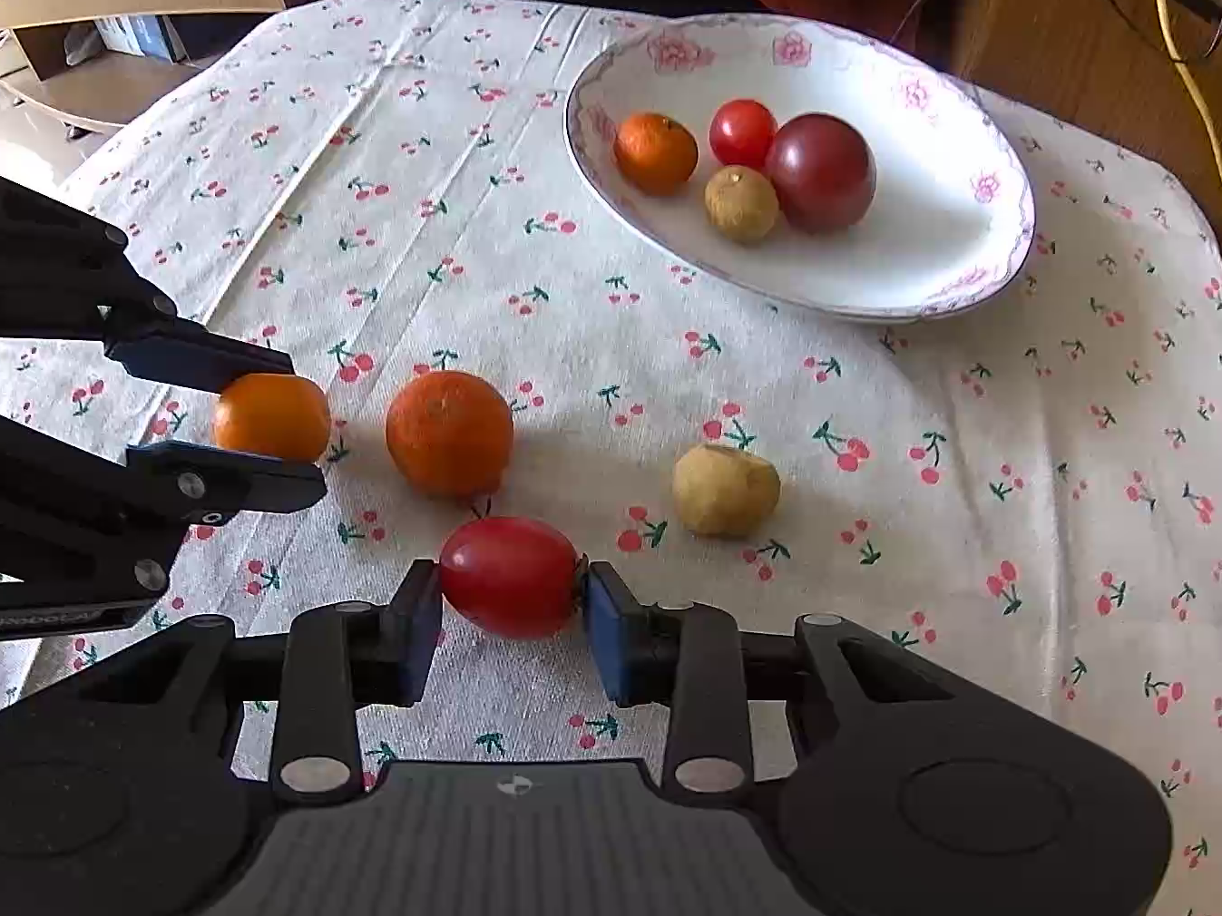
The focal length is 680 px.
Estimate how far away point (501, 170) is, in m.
0.252
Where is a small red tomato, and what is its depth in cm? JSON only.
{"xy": [506, 570], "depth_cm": 13.7}
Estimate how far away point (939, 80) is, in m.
0.217
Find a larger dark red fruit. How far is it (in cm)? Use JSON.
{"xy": [819, 161], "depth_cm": 19.1}
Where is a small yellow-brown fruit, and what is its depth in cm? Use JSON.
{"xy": [728, 489], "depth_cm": 15.6}
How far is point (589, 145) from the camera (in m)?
0.217
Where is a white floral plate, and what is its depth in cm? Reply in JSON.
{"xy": [945, 231], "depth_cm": 20.4}
